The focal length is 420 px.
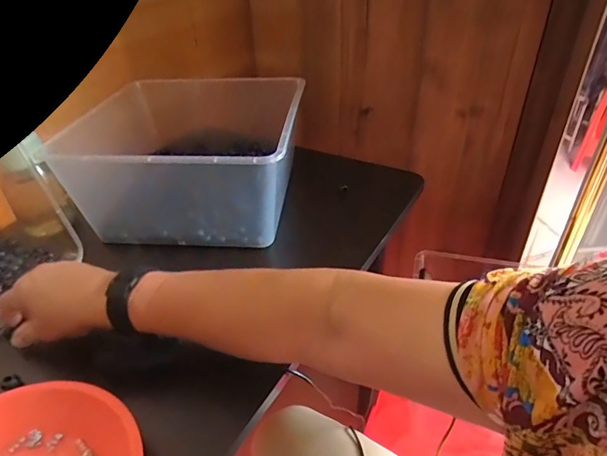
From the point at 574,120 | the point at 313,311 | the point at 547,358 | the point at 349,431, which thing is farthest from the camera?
the point at 574,120

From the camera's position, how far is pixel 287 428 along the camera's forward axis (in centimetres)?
58.4

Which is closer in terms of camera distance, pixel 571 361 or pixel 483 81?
pixel 571 361

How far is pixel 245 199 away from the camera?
0.569 meters

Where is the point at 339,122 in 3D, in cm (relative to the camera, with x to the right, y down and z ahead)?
(6.6, -19.5, 77.7)

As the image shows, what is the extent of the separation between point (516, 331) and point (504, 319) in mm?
11

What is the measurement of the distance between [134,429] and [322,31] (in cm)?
62.0

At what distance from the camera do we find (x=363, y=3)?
648 millimetres

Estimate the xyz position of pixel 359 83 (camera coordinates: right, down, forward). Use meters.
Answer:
(0.096, -0.247, 0.723)

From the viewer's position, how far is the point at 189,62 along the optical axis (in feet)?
2.836

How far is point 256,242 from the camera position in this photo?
0.560m

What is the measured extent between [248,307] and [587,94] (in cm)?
254.2

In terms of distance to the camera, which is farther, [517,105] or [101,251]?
[517,105]

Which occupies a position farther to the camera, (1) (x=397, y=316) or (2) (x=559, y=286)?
(1) (x=397, y=316)

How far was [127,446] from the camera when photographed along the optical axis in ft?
1.101

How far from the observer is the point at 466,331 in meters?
0.236

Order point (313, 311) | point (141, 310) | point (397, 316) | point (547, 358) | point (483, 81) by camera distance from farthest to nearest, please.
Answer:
point (483, 81)
point (141, 310)
point (313, 311)
point (397, 316)
point (547, 358)

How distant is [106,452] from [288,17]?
2.354 feet

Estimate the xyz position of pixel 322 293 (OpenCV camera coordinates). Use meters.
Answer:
(0.014, 0.051, 0.326)

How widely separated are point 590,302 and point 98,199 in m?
0.557

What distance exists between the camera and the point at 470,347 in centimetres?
23.5

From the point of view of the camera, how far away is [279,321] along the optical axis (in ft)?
1.137

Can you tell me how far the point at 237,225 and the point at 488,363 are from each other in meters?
0.407
